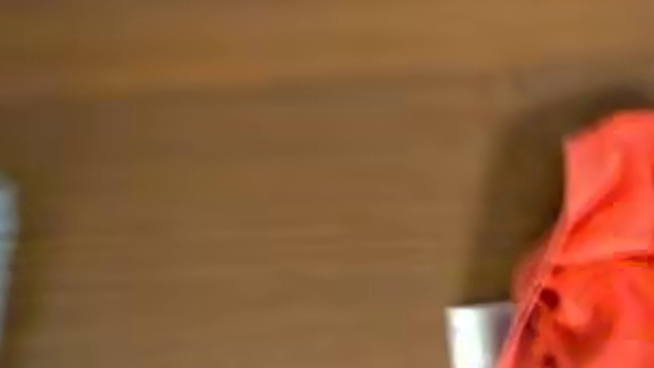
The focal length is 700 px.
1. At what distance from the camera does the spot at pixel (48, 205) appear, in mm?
378 millimetres.
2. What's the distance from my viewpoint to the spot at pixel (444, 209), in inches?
13.8 inches.
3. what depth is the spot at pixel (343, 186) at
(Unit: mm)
358 millimetres.
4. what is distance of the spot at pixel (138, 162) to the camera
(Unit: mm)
373 millimetres.
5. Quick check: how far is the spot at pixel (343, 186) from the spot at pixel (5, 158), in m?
0.177 metres.
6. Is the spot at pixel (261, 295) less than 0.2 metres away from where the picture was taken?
No.
